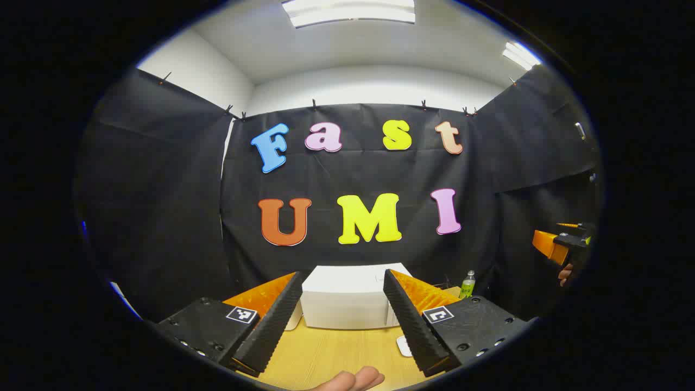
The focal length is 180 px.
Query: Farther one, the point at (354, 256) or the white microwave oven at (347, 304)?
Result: the point at (354, 256)
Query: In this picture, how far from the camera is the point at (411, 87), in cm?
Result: 114.2 cm
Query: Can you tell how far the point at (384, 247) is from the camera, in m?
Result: 0.875 m
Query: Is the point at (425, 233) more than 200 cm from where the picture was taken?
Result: no
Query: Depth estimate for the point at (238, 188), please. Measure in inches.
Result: 37.1 in
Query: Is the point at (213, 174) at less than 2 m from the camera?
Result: yes
